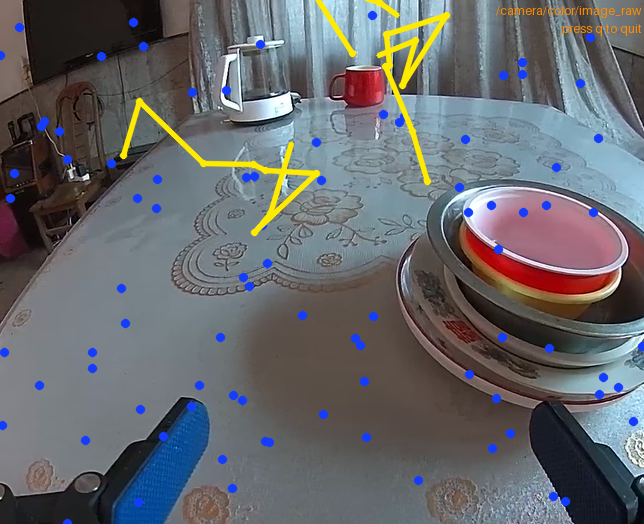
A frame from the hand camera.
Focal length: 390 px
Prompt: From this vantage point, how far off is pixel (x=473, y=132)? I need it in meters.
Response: Approximately 0.633 m.

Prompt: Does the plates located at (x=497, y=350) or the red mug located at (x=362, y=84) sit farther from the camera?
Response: The red mug.

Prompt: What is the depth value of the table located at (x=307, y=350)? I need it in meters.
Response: Approximately 0.250 m.

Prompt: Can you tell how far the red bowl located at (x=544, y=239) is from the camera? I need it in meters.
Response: Approximately 0.245 m.

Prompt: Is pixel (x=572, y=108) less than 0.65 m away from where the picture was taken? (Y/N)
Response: N.

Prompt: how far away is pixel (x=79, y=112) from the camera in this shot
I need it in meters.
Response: Approximately 1.879 m.

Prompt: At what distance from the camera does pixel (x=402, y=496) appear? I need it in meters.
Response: Approximately 0.162 m.

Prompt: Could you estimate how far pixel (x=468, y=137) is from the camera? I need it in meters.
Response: Approximately 0.608 m.

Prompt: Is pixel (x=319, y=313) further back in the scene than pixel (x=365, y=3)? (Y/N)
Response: N.

